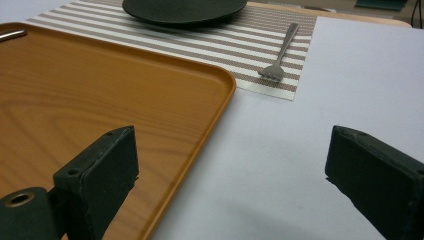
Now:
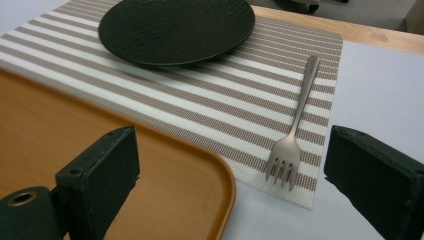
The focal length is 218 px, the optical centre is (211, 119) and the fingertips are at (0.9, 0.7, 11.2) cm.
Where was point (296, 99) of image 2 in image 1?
[279, 47]
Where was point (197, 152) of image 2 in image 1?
[205, 69]
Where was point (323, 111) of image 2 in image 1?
[301, 52]
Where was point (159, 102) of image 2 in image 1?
[172, 49]
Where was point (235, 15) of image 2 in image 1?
out of view
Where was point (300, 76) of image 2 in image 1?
[283, 35]
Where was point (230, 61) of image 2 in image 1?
[228, 27]
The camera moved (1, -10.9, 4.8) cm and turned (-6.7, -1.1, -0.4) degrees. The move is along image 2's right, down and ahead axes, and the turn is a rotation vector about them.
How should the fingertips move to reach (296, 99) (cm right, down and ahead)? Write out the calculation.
In image 1: (279, 47)
Lens distortion: small
Corrected for the turn = (279, 47) rotated by (6.7, 1.1, 0.4) degrees = (288, 17)
Disparity in y = 17 - 99 = -82 px
Pixels from centre = 17 - 119 = -102 px
Depth = (focal length · move down - pixels from centre · move ahead) / disparity = (218 · (-10.9) - (-102) · 4.8) / (-82) = (-2376.2 - (-489.6)) / (-82) = -1886.6 / (-82) = 23.0 cm
Right of the camera = (x - centre x) · depth / focal length = (296 - 211) · 23.0 / 218 = 9.0 cm
Down from the camera = (y - centre y) · depth / focal length = (99 - 119) · 23.0 / 218 = -2.1 cm
From the fingertips = (right, down, depth) - fingertips = (9.0, -2.1, 23.0) - (0.9, 0.7, 11.2) = (8.1, -2.8, 11.8) cm
If I closed now, would that point be between the fingertips? no
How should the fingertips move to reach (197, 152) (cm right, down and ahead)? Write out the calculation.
In image 1: (205, 69)
Lens distortion: small
Corrected for the turn = (205, 69) rotated by (6.7, 1.1, 0.4) degrees = (210, 41)
Disparity in y = 41 - 152 = -111 px
Pixels from centre = 41 - 119 = -78 px
Depth = (focal length · move down - pixels from centre · move ahead) / disparity = (218 · (-10.9) - (-78) · 4.8) / (-111) = (-2376.2 - (-374.4)) / (-111) = -2001.8 / (-111) = 18.0 cm
Right of the camera = (x - centre x) · depth / focal length = (197 - 211) · 18.0 / 218 = -1.2 cm
Down from the camera = (y - centre y) · depth / focal length = (152 - 119) · 18.0 / 218 = 2.7 cm
From the fingertips = (right, down, depth) - fingertips = (-1.2, 2.7, 18.0) - (0.9, 0.7, 11.2) = (-2.1, 2.0, 6.8) cm
If I closed now, would that point be between the fingertips? no
